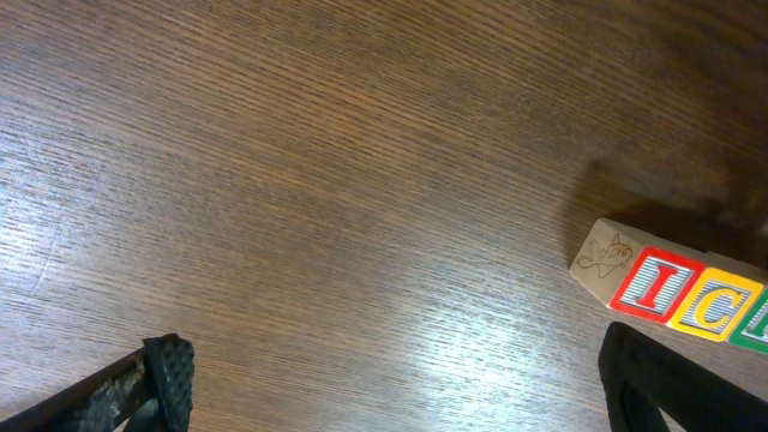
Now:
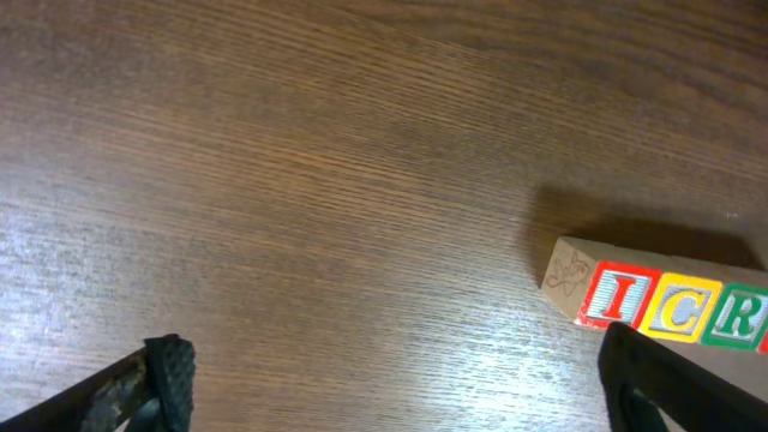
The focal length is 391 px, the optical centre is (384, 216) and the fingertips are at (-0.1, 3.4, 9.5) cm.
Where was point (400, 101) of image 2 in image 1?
[461, 48]
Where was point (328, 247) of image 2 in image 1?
[360, 196]
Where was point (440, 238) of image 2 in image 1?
[479, 202]
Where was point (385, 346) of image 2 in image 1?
[402, 307]
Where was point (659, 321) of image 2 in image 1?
[691, 315]
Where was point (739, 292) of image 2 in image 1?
out of view
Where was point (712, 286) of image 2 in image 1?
[753, 287]
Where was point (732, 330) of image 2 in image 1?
[763, 333]
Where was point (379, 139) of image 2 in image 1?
[433, 87]
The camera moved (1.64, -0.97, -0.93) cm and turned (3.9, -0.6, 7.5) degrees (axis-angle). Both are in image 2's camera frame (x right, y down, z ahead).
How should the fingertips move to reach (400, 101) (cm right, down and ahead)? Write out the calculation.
Match in image 1: (461, 48)
Lens distortion: small
Without the rotation = (461, 48) rotated by (-3.9, 0.6, -7.5) degrees = (443, 70)
Parallax in x = 443 - 400 = 43 px
Pixels from centre = 443 - 384 = 59 px
Depth = (focal length * move right - pixels from centre * move ahead) / parallax = (391 * 1.64 - 59 * (-0.93)) / 43 = (641.24 - (-54.87)) / 43 = 696.11 / 43 = 16.2 cm
Right of the camera = (x - centre x) * depth / focal length = (400 - 384) * 16.2 / 391 = 0.7 cm
Down from the camera = (y - centre y) * depth / focal length = (101 - 216) * 16.2 / 391 = -4.8 cm
From the fingertips = (right, down, depth) - fingertips = (0.7, -4.8, 16.2) - (-0.1, 3.4, 9.5) = (0.8, -8.2, 6.7) cm
Between the fingers? no
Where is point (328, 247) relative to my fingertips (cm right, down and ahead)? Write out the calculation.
Match in image 1: (360, 196)
Lens distortion: small
Without the rotation = (360, 196) rotated by (-3.9, 0.6, -7.5) degrees = (363, 226)
Parallax in x = 363 - 328 = 35 px
Pixels from centre = 363 - 384 = -21 px
Depth = (focal length * move right - pixels from centre * move ahead) / parallax = (391 * 1.64 - (-21) * (-0.93)) / 35 = (641.24 - 19.53) / 35 = 621.71 / 35 = 17.8 cm
Right of the camera = (x - centre x) * depth / focal length = (328 - 384) * 17.8 / 391 = -2.5 cm
Down from the camera = (y - centre y) * depth / focal length = (247 - 216) * 17.8 / 391 = 1.4 cm
From the fingertips = (right, down, depth) - fingertips = (-2.5, 1.4, 17.8) - (-0.1, 3.4, 9.5) = (-2.4, -2.0, 8.3) cm
Between the fingers? no
